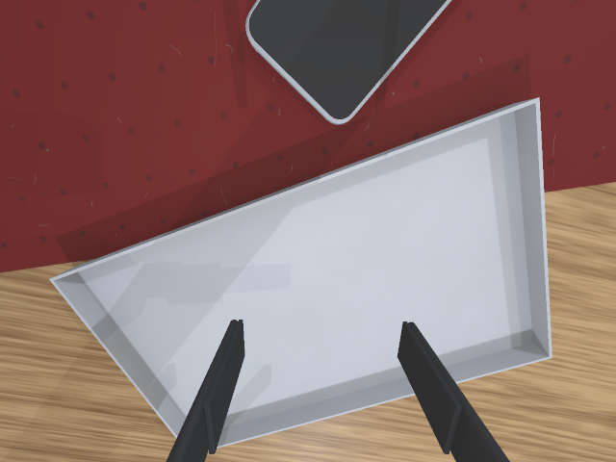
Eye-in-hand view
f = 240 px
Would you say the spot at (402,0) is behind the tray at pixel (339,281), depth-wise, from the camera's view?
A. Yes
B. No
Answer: B.
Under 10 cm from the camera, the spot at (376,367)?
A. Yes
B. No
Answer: B.
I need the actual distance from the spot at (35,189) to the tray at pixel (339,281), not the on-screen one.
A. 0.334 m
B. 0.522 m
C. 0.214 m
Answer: C.
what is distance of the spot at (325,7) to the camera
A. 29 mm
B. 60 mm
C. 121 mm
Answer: C.
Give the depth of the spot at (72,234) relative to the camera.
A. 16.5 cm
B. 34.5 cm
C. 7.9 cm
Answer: A.
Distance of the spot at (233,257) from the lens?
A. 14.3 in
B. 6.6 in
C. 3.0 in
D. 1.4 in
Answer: B.
